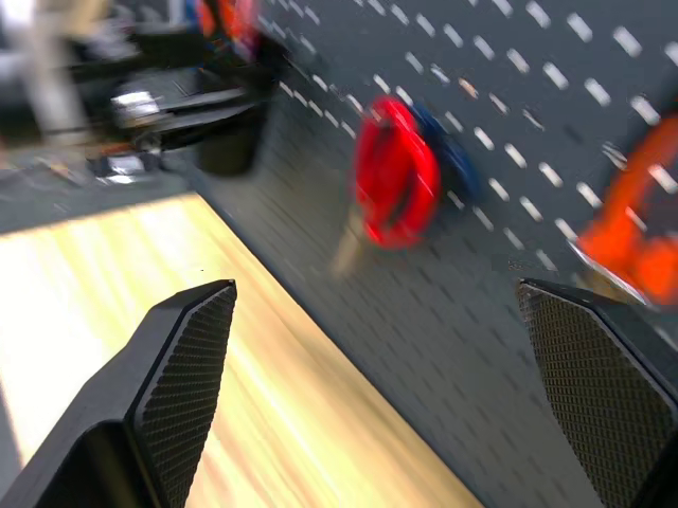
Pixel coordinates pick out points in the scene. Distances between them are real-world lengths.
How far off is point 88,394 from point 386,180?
0.225 metres

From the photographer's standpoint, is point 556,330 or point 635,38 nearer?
point 556,330

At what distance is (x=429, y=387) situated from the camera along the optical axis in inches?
14.03

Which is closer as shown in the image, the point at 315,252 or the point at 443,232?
the point at 443,232

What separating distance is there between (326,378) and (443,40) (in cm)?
31.5

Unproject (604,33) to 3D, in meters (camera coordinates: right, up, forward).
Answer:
(0.114, 0.092, 0.173)

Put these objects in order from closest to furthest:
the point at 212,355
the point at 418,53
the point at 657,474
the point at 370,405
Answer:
the point at 657,474 < the point at 212,355 < the point at 418,53 < the point at 370,405

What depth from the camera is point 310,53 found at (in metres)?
0.318

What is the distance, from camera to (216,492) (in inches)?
12.76

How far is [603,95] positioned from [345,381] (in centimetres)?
32.6

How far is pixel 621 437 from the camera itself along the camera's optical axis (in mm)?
68

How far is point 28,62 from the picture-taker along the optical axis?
0.199 metres

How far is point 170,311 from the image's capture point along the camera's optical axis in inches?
3.03

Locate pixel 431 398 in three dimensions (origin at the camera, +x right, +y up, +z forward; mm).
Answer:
(85, -125, 359)

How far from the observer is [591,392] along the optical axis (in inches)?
2.97

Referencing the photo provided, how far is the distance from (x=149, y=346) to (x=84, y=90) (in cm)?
20.7

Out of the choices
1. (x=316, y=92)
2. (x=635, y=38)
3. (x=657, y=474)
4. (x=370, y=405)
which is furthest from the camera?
(x=370, y=405)

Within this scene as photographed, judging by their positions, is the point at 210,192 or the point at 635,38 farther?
the point at 210,192

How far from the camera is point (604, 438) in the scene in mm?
72

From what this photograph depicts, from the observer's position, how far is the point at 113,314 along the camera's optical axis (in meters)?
0.440

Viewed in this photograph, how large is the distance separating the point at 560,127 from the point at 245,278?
0.393 metres

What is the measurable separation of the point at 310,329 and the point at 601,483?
1.314 feet

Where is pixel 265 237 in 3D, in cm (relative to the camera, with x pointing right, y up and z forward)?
(-8.3, 1.9, 51.2)
